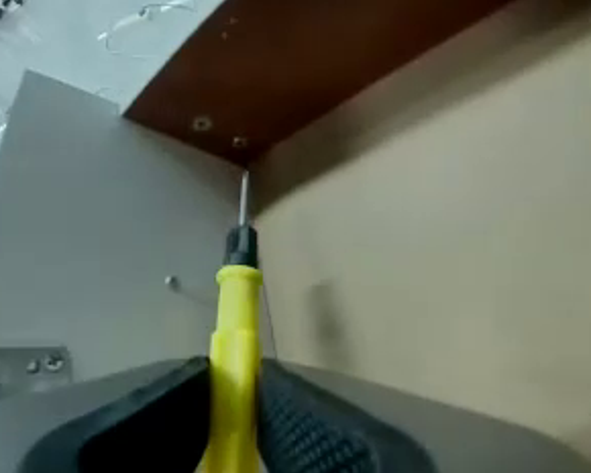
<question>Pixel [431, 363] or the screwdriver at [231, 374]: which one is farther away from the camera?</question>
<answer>Pixel [431, 363].</answer>
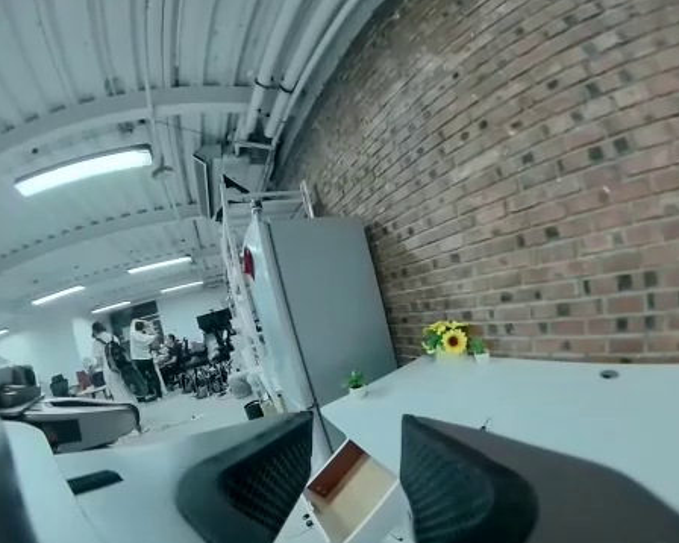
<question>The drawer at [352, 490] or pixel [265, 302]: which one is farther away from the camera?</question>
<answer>Pixel [265, 302].</answer>
